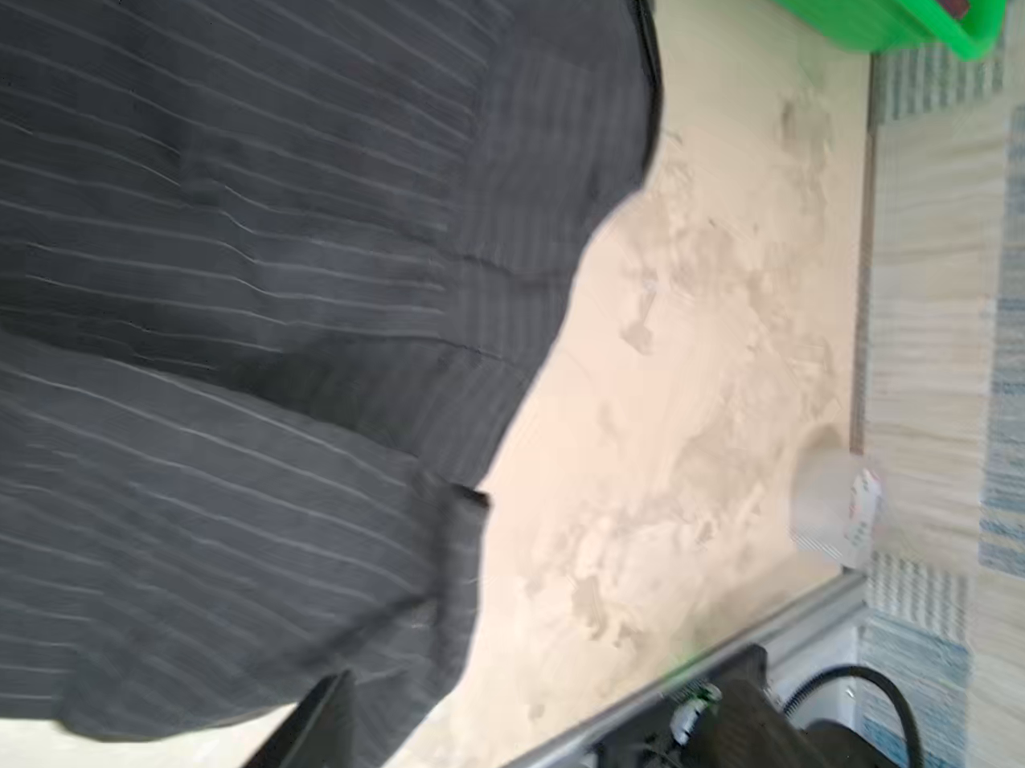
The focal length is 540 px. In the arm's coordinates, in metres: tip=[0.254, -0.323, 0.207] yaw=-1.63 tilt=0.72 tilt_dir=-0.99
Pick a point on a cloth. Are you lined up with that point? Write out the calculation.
Cloth: at (209, 189)
Spot straight below the gripper: (309, 515)
Offset right in the picture ~ -0.029 m
Offset up in the picture ~ 0.120 m
Picture right, in the arm's axes = (cos(yaw), sin(yaw)) = (cos(-1.63), sin(-1.63)) = (-0.059, -0.998)
Picture up, in the arm's axes = (-sin(yaw), cos(yaw)) = (0.998, -0.059)
Move = offset right * picture right + offset up * picture up = -0.029 * (-0.059, -0.998) + 0.120 * (0.998, -0.059) = (0.121, 0.022) m
Target = tip + move = (0.254, -0.323) + (0.121, 0.022) = (0.375, -0.301) m
Length of the move = sqrt(0.121**2 + 0.022**2) = 0.123 m
Lined up (within 0.02 m)? 0.123 >= 0.02, so no
